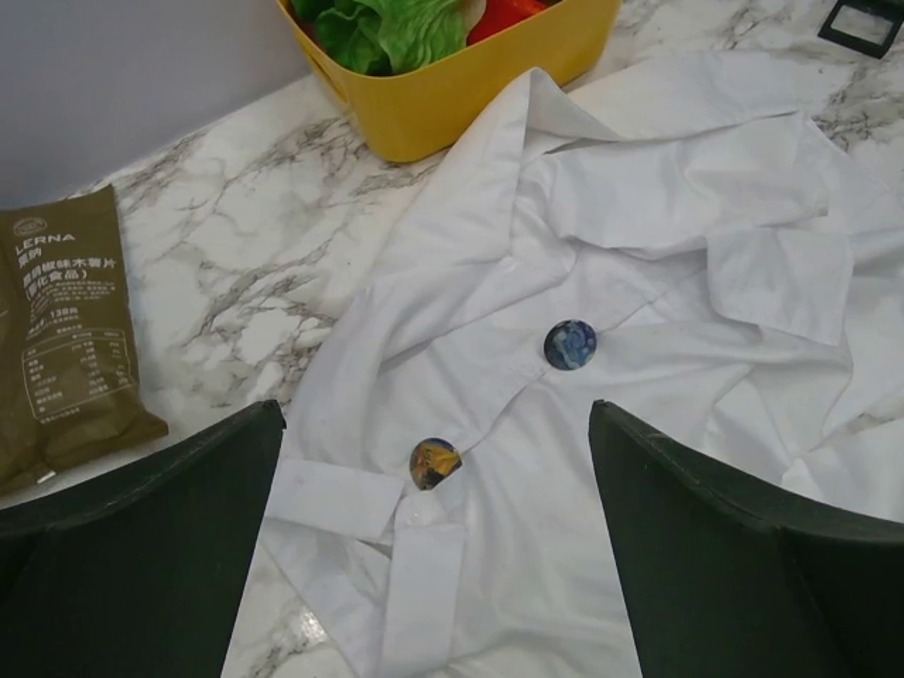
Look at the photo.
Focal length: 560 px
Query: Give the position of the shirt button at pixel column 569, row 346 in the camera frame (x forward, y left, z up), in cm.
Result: (44.2, -9.1, -0.1)
